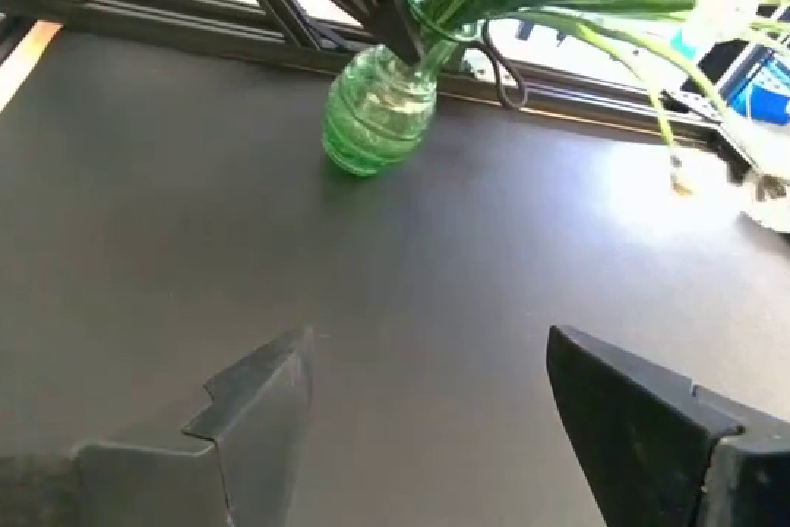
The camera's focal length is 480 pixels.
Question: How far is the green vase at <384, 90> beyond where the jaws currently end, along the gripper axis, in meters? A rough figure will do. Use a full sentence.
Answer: To be level with the green vase at <384, 90>, the gripper must still advance 0.23 m.

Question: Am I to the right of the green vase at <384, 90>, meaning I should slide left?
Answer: yes

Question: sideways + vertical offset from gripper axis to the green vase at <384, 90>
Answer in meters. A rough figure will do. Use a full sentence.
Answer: Aligning the claw with the green vase at <384, 90> in the gripper's frame takes 0.02 m left and 0.05 m up.

